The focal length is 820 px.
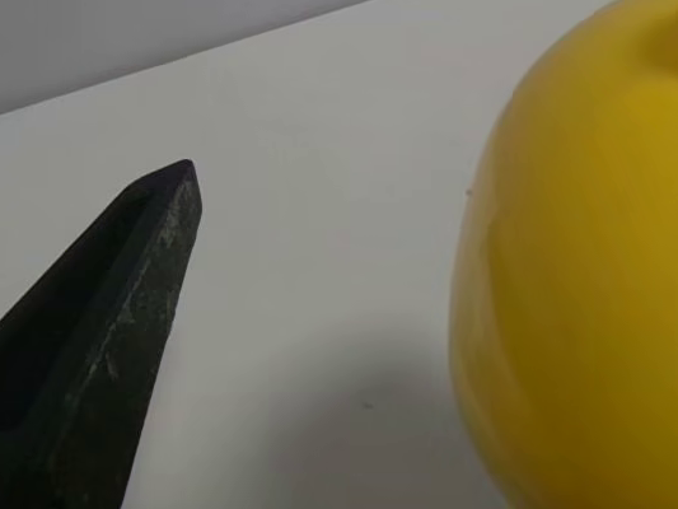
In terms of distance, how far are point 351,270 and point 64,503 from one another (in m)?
0.14

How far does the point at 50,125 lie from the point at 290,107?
71mm

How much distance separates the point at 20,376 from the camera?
83 millimetres

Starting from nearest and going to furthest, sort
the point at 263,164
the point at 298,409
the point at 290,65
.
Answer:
the point at 298,409 → the point at 263,164 → the point at 290,65

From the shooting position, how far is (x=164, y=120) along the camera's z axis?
24.7cm

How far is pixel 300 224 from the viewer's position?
0.22 metres

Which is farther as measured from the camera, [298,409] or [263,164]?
[263,164]

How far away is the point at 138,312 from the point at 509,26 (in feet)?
0.66

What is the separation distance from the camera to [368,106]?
0.25 m

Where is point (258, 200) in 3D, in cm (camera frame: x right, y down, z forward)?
(-2.1, -1.5, 22.6)

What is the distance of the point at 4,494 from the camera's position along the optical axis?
0.236 feet

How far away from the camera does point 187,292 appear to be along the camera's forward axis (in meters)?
0.21

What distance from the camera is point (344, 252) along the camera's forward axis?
0.699 feet

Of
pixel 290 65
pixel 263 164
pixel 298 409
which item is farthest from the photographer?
pixel 290 65

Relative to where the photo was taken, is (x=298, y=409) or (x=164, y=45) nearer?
(x=298, y=409)

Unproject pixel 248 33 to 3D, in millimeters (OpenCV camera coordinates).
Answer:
(-30, -74, 273)

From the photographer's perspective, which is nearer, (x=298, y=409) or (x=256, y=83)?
(x=298, y=409)

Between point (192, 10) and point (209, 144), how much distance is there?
1.97 inches

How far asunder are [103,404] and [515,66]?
19.7cm

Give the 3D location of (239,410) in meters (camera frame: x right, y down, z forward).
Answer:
(-0.021, 0.034, 0.189)

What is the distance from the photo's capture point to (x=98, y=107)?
0.832 ft

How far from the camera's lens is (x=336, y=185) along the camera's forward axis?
228mm

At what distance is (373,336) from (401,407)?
2.0 centimetres
